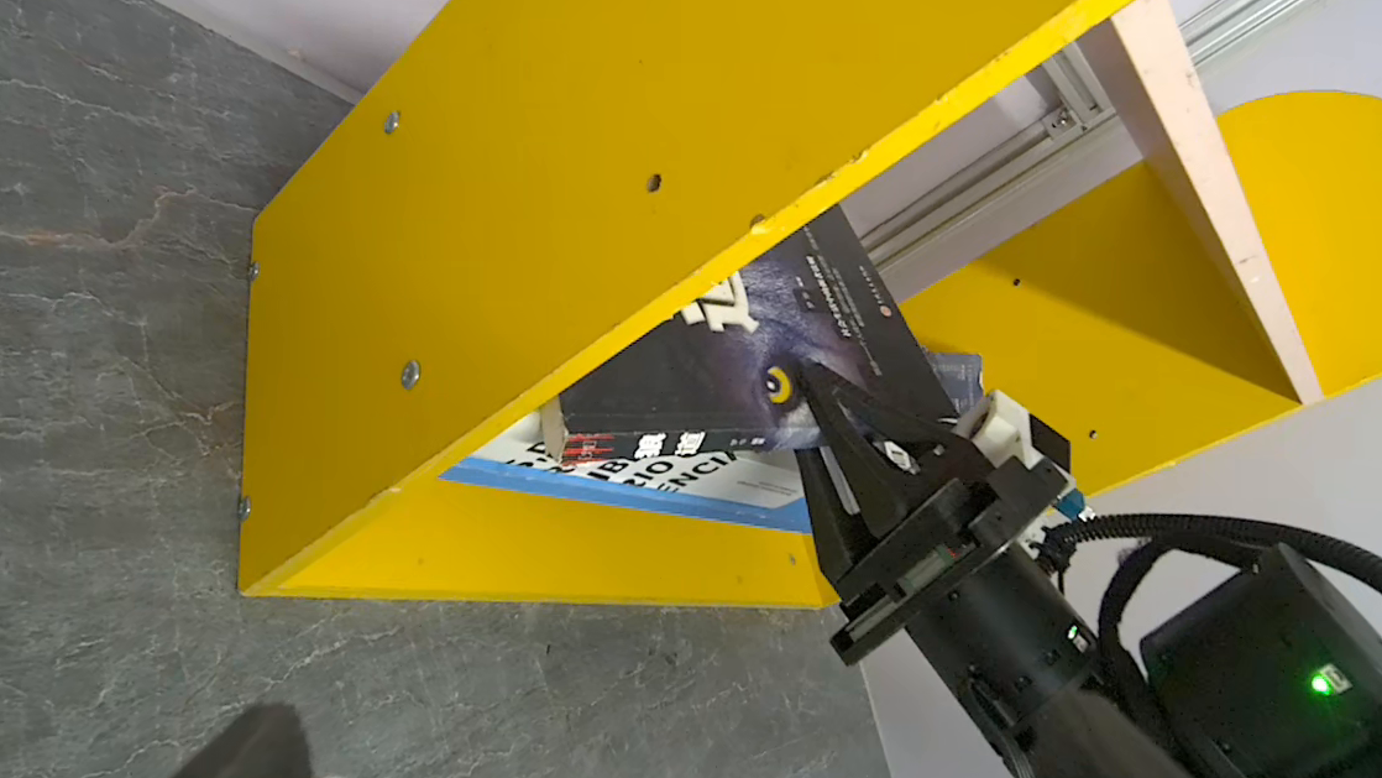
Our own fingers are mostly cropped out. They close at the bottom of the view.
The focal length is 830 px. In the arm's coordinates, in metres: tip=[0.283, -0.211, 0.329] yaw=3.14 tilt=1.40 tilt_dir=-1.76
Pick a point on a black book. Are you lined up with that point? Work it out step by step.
Black book: pixel (695, 391)
Spot straight below the gripper: below the image
Offset right in the image ≈ 0.125 m
Offset up in the image ≈ 0.188 m
Image right, in the arm's axes = (cos(yaw), sin(yaw)) = (cos(3.14), sin(3.14)) = (-1.000, 0.002)
Image up, in the arm's axes = (-sin(yaw), cos(yaw)) = (-0.002, -1.000)
Move = offset right × image right + offset up × image up = 0.125 × (-1.000, 0.002) + 0.188 × (-0.002, -1.000) = (-0.125, -0.188) m
New position = tip + move = (0.283, -0.211) + (-0.125, -0.188) = (0.158, -0.399) m
Distance to move = √((-0.125)² + (-0.188)²) = 0.226 m
Lined up (within 0.02 m)? 0.226 ≥ 0.02, so no
